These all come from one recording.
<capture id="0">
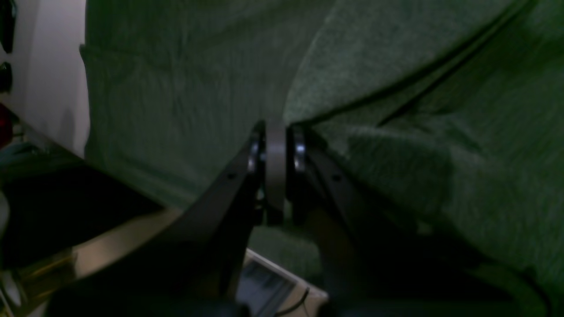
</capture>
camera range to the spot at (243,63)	20.8 cm
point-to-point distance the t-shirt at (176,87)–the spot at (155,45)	5.2 cm
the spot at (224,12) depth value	20.7 cm
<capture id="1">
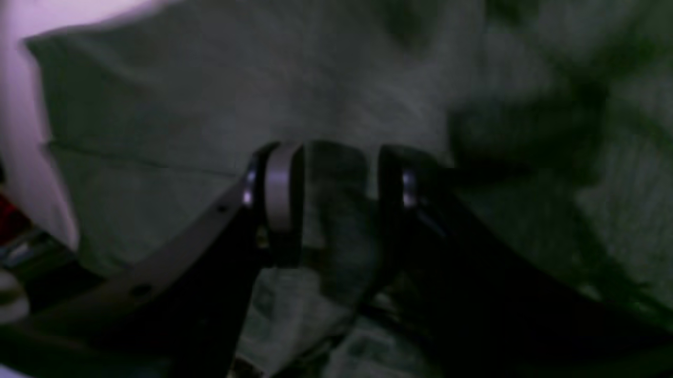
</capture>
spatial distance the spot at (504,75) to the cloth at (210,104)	15.4 cm
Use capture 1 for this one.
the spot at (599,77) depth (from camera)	8.6 cm
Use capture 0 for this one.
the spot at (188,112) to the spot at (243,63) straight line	8.8 cm
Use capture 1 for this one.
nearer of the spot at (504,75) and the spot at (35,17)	The spot at (504,75)
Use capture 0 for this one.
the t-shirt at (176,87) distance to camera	25.5 cm
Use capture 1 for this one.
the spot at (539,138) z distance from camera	9.9 cm
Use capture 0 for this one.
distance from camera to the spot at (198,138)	25.6 cm
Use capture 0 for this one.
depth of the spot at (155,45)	25.7 cm
